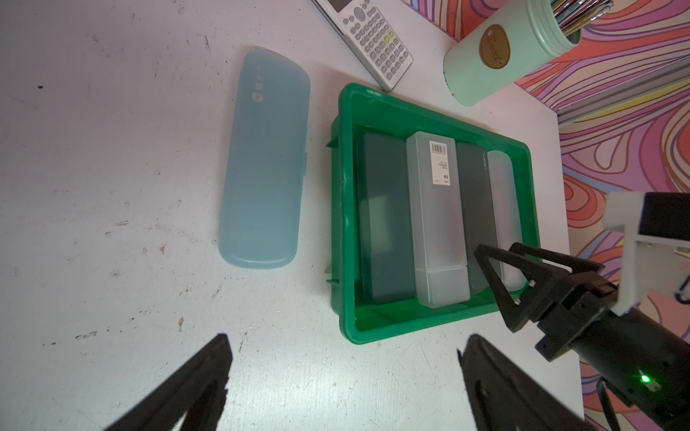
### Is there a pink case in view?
No.

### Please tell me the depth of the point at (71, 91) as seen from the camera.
19.6cm.

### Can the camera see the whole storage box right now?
Yes.

